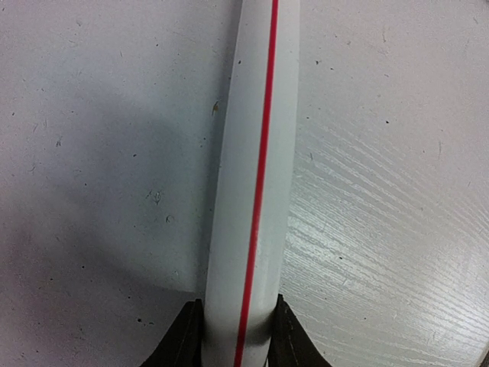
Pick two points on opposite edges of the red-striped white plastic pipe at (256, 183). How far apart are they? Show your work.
Physical size ≈ 2.6 cm
Edge pixels: (219, 179), (289, 188)
Apparent size = √((289 - 219)² + (188 - 179)²) = 71 px
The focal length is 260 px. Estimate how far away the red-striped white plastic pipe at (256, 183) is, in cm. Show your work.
Depth = focal length × physical size / apparent size = 260 × 2.6 / 71 = 9.5 cm
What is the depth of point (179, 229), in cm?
9.7
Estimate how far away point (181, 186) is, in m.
0.099
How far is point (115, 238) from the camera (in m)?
0.095
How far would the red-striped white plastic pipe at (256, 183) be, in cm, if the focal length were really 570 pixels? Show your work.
Depth = focal length × physical size / apparent size = 570 × 2.6 / 71 = 20.9 cm
